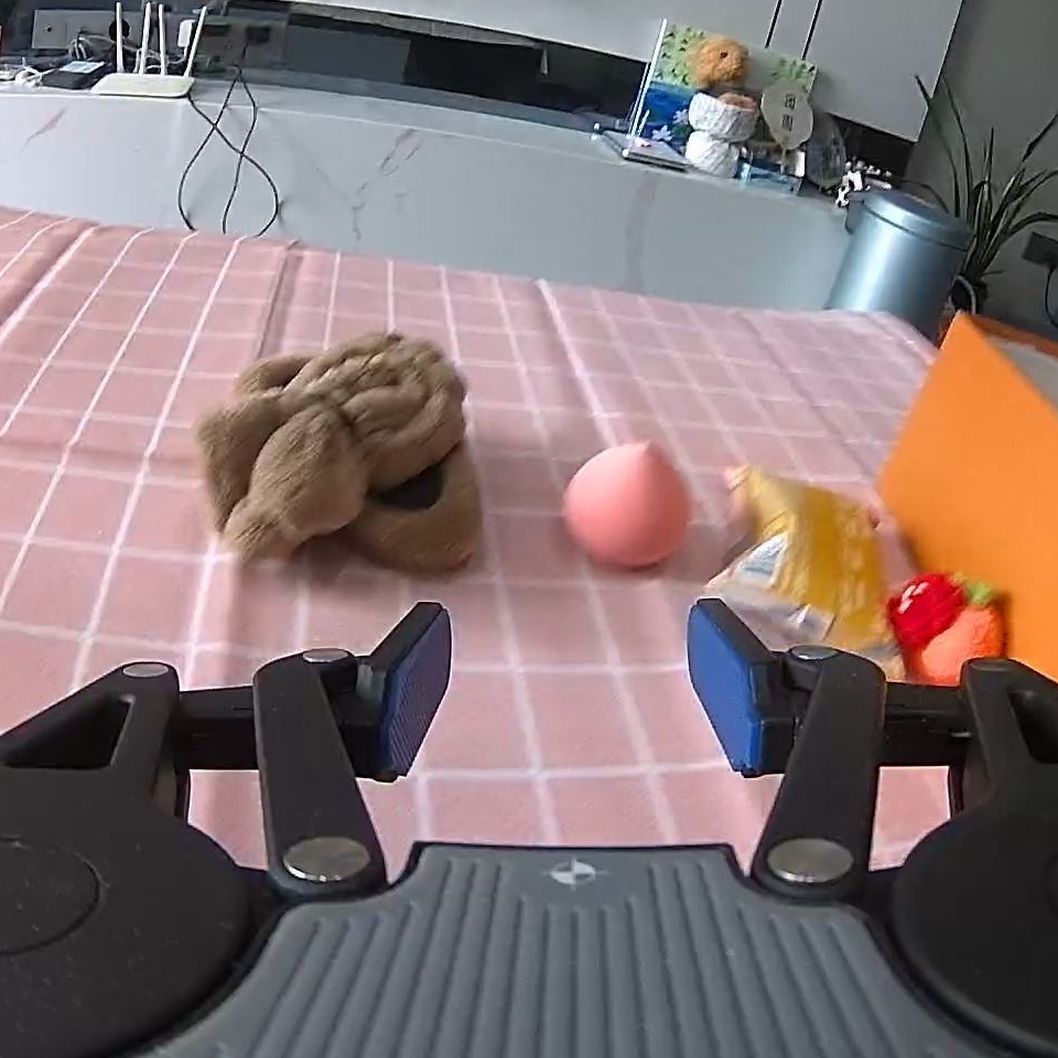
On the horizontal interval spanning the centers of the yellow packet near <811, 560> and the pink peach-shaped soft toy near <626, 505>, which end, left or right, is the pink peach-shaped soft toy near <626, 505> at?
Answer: left
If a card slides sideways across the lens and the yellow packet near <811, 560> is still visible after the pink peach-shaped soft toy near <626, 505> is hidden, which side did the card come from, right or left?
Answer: left
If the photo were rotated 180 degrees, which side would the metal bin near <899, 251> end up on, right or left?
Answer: left
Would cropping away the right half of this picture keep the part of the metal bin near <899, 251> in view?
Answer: no
